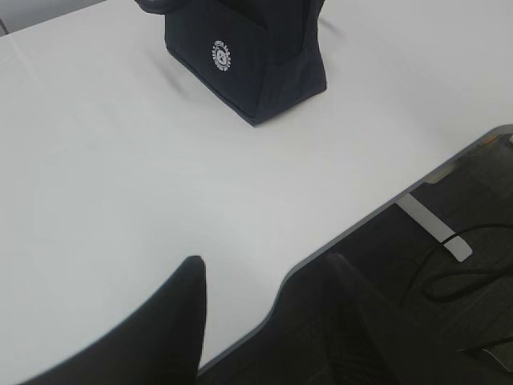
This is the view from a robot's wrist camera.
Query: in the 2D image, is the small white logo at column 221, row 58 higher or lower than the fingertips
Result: higher
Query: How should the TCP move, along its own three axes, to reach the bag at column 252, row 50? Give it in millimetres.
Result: left: 10, up: 54, forward: 334
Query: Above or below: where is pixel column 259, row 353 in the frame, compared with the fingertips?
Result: below
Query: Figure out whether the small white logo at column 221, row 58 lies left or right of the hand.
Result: left
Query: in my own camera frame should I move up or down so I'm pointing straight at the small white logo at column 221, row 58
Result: up
